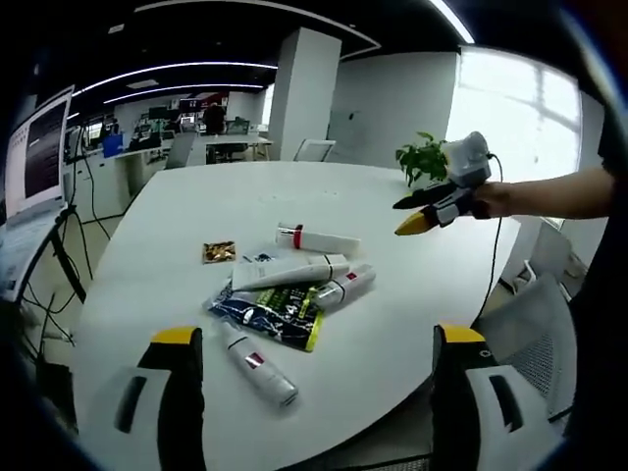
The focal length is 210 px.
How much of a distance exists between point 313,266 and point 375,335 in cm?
14.3

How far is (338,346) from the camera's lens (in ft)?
0.770

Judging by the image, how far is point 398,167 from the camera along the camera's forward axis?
107.90 inches

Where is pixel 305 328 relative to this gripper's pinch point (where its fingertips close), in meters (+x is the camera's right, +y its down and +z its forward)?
(-0.015, 0.072, 0.127)

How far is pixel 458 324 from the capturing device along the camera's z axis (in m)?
0.274

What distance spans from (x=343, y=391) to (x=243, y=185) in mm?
693

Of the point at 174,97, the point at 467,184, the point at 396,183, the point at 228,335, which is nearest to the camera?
the point at 228,335

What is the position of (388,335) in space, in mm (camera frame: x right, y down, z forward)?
(97, 141, 256)

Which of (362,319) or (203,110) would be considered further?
(203,110)

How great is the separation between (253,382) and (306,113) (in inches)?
123.95

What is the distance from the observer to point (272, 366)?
175mm

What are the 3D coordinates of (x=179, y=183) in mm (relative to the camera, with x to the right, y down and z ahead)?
(-550, -199, 665)

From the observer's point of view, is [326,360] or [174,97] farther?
[174,97]

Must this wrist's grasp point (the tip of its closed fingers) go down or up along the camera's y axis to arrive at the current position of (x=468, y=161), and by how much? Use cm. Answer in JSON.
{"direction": "up", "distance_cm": 15.5}

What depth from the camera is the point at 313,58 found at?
219.1cm

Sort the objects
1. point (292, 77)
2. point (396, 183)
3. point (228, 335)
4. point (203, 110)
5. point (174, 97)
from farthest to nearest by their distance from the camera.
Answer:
point (174, 97)
point (203, 110)
point (292, 77)
point (396, 183)
point (228, 335)

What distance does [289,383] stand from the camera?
16.3cm

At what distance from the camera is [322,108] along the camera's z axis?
8.946ft

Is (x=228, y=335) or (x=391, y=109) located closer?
(x=228, y=335)

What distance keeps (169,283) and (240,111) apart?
694.4cm

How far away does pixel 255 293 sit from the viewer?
0.935ft

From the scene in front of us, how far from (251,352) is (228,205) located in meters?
0.458

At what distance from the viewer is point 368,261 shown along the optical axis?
408mm

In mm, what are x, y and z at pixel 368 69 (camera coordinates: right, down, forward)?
(867, -2891, 2695)

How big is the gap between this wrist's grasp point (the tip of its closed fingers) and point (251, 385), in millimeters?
140

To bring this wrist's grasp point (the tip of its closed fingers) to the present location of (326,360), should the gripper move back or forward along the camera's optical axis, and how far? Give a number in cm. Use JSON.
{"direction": "forward", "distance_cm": 9.0}

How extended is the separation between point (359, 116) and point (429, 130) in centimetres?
136.1
